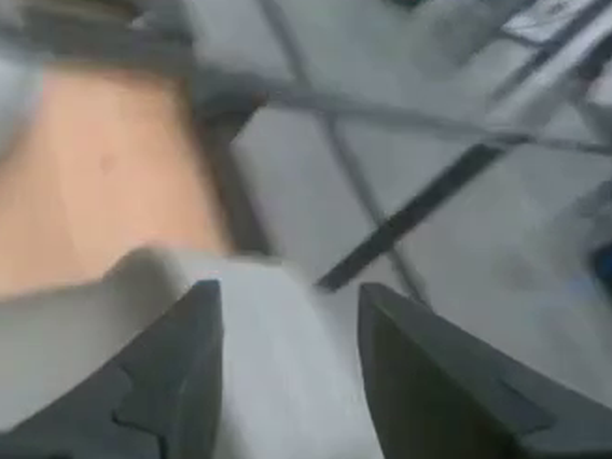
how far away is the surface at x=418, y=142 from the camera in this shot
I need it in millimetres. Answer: 2388
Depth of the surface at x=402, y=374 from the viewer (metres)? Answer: 0.087
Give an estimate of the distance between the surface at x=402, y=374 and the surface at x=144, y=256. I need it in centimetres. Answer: 14.5
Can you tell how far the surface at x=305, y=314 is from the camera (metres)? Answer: 0.230
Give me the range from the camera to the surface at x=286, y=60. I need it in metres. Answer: 2.171
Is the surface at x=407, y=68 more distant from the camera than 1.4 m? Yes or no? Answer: yes
